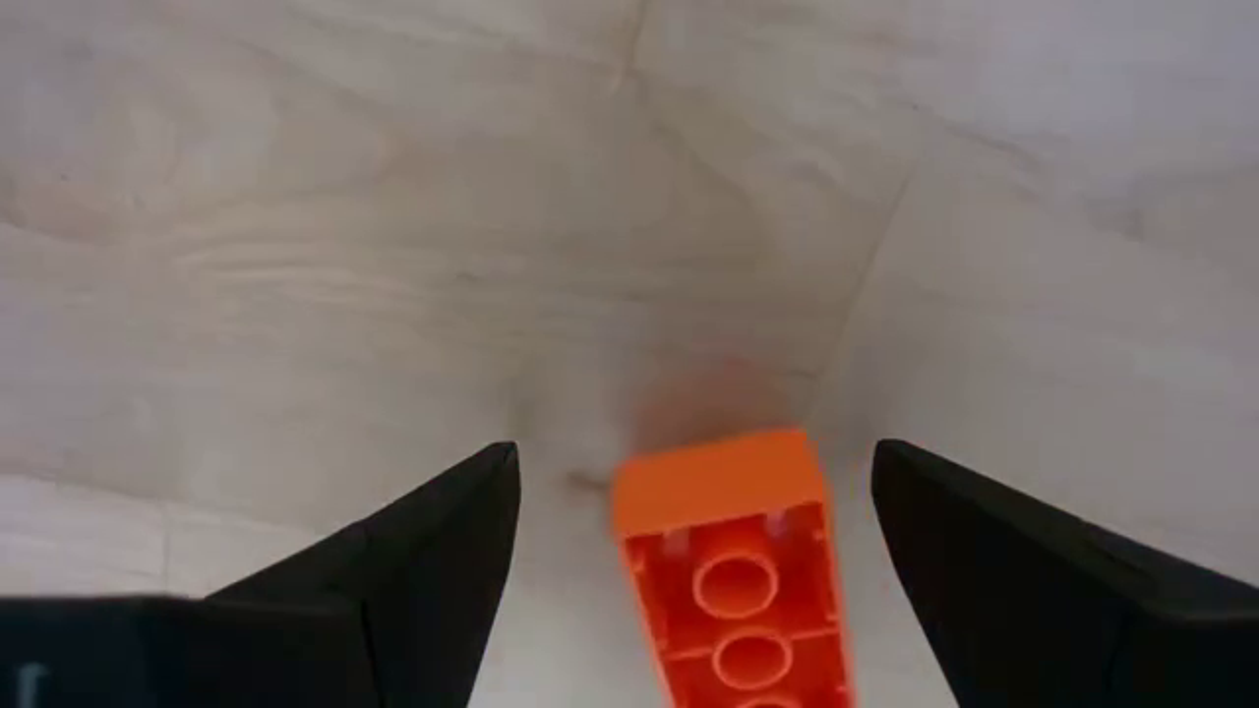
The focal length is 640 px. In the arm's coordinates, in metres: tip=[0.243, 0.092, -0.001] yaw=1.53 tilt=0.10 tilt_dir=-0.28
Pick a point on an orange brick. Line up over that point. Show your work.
Orange brick: at (732, 561)
Going straight down, the gripper lands at: (691, 468)
Gap right in the image ≈ 0.006 m
Gap up in the image ≈ -0.007 m
Image right, in the arm's axes = (cos(yaw), sin(yaw)) = (cos(1.53), sin(1.53)) = (0.041, 0.999)
Image up, in the arm's axes = (-sin(yaw), cos(yaw)) = (-0.999, 0.041)
Move = gap right × image right + gap up × image up = 0.006 × (0.041, 0.999) + (-0.007) × (-0.999, 0.041) = (0.007, 0.006) m
New position = tip + move = (0.243, 0.092) + (0.007, 0.006) = (0.250, 0.098) m
Length of the move = √(0.007² + 0.006²) = 0.009 m
Lined up already (within 0.02 m)? 0.009 < 0.02, so yes
